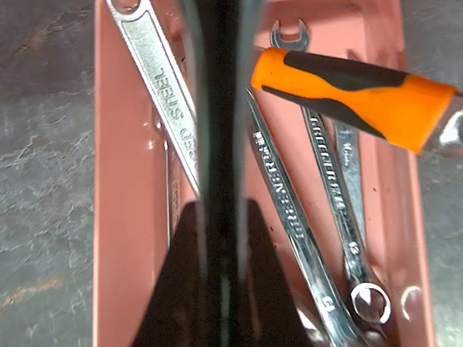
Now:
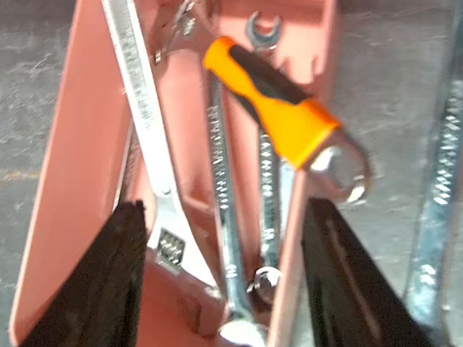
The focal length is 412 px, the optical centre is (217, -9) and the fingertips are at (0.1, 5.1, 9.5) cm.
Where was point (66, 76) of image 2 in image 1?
[96, 145]
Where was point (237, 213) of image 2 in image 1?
[313, 238]
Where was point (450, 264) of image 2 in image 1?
out of view
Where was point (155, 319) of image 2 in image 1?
out of view
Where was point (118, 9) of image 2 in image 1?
[146, 50]
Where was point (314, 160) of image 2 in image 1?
[440, 136]
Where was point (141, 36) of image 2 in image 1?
[178, 72]
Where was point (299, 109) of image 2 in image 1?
[404, 88]
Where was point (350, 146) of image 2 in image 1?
out of view
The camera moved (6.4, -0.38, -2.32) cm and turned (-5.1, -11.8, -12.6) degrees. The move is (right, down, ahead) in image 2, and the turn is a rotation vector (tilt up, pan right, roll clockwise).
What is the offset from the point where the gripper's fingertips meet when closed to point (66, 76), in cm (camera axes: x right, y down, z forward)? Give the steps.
Match in image 1: (96, 145)
Lens distortion: small
Without the rotation = (96, 145) rotated by (5.1, 11.8, 12.6) degrees = (161, 80)
Parallax in x = 161 - 66 = 95 px
Pixels from centre = 161 - 217 = -56 px
Depth = (focal length * move right - pixels from centre * move ahead) / parallax = (412 * 6.4 - (-56) * (-2.32)) / 95 = (2636.8 - 129.92) / 95 = 2506.88 / 95 = 26.4 cm
Right of the camera: about -9.7 cm
Down from the camera: about 5.1 cm
From the fingertips = (right, down, depth) - fingertips = (-9.7, 5.1, 26.4) - (0.1, 5.1, 9.5) = (-9.8, 0.0, 16.9) cm
Would closing now pinch that exact spot? no
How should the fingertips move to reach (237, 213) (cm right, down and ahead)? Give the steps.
Match in image 1: (313, 238)
Lens distortion: small
Without the rotation = (313, 238) rotated by (5.1, 11.8, 12.6) degrees = (345, 227)
Parallax in x = 345 - 237 = 108 px
Pixels from centre = 345 - 217 = 128 px
Depth = (focal length * move right - pixels from centre * move ahead) / parallax = (412 * 6.4 - 128 * (-2.32)) / 108 = (2636.8 - (-296.96)) / 108 = 2933.76 / 108 = 27.2 cm
Right of the camera: about 1.3 cm
Down from the camera: about 13.7 cm
From the fingertips = (right, down, depth) - fingertips = (1.3, 13.7, 27.2) - (0.1, 5.1, 9.5) = (1.2, 8.6, 17.7) cm
Would closing now pinch that exact spot? no
